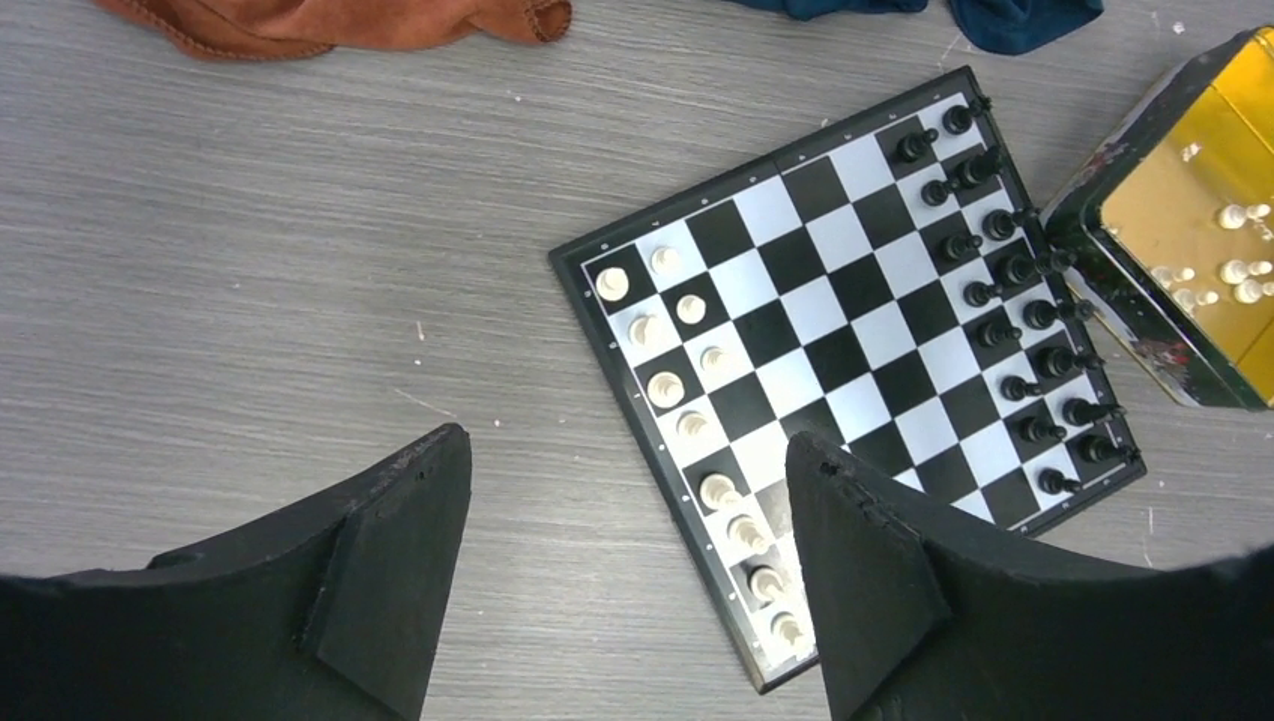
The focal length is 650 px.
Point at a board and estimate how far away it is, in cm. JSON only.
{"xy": [825, 341], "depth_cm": 37.9}
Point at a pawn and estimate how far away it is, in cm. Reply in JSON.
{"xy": [914, 146], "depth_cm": 37.9}
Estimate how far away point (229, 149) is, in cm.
35.3
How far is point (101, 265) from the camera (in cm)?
34.4
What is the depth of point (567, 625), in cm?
37.4
